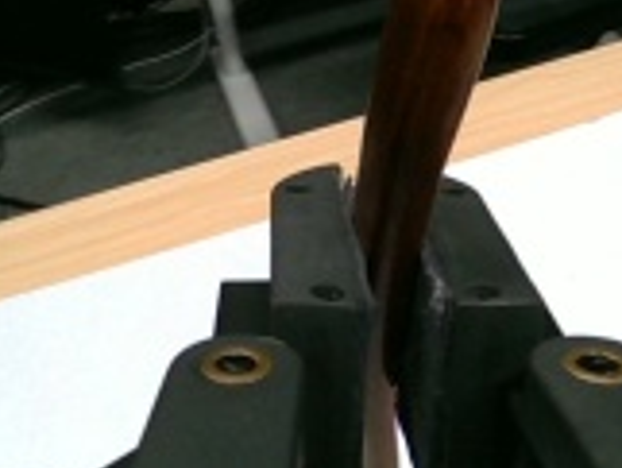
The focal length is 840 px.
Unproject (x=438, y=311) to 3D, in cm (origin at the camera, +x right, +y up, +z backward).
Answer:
(1.3, -0.8, -8.4)

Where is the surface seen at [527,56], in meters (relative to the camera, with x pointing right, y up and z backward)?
(0.293, 0.241, -1.137)

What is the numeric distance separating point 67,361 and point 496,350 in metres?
0.356

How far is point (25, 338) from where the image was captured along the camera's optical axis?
16.73 inches

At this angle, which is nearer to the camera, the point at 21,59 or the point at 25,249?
the point at 25,249

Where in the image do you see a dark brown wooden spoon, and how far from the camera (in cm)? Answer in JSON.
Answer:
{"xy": [430, 67], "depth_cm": 7.7}

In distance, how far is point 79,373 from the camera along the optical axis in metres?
0.400

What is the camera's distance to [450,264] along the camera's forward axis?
8.8cm

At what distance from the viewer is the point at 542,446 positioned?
0.073 metres

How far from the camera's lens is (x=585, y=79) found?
1.887 feet

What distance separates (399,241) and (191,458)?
0.035 m

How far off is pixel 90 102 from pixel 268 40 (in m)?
0.444

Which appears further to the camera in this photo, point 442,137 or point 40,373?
point 40,373

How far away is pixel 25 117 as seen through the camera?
1939 millimetres

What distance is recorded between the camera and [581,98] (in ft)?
1.834

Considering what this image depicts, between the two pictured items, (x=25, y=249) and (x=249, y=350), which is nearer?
(x=249, y=350)

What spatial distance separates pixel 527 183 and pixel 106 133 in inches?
59.32

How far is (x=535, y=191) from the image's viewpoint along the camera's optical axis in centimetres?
45.7
